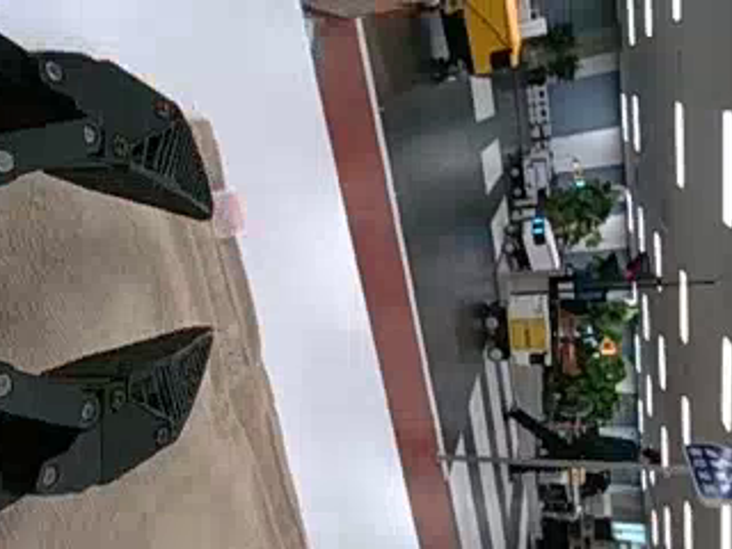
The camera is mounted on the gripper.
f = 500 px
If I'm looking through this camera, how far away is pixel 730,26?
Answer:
4.89 m
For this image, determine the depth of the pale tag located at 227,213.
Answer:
0.28 m
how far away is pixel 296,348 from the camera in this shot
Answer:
0.38 m
